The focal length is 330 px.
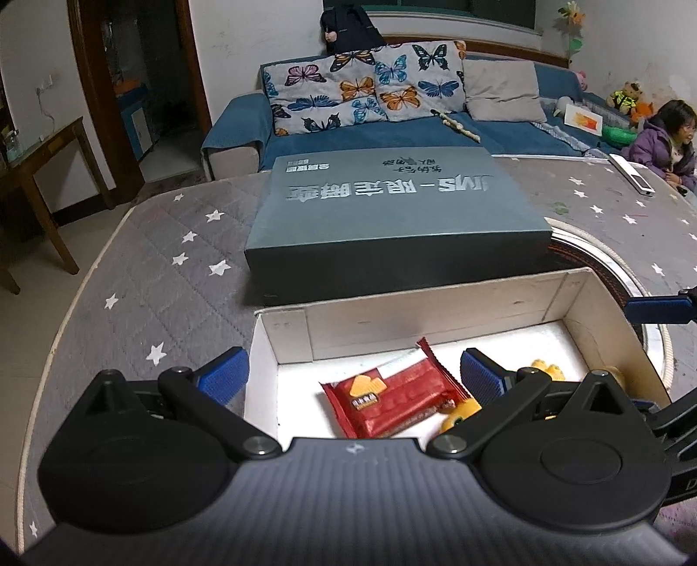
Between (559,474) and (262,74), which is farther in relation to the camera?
(262,74)

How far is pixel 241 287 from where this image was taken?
317 millimetres

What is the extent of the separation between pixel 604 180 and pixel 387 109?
1309 mm

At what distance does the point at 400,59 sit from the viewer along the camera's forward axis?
146.4cm

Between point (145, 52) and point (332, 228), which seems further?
point (145, 52)

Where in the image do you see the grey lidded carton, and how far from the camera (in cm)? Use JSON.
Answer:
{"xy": [392, 209], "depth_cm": 28.2}

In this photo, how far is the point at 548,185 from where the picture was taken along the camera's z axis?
1.443 feet

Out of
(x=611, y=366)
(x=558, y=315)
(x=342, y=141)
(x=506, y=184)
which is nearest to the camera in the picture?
(x=611, y=366)

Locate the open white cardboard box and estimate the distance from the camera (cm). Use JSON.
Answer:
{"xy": [435, 300], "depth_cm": 21.9}

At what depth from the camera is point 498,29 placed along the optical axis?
76.28 inches

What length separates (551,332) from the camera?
9.89 inches

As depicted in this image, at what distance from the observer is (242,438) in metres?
0.06

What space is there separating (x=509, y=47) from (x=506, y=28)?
43.0 centimetres

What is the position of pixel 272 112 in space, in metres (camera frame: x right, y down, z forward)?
(-0.428, -0.832, 1.502)

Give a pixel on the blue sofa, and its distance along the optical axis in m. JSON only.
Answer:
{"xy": [392, 130], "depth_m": 1.445}

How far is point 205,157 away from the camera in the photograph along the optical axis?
109.9cm

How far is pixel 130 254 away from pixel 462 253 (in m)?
0.42

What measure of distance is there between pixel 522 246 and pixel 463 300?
0.295 feet

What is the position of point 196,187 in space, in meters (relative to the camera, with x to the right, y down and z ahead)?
(-0.271, -0.146, 0.495)

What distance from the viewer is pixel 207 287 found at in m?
0.32
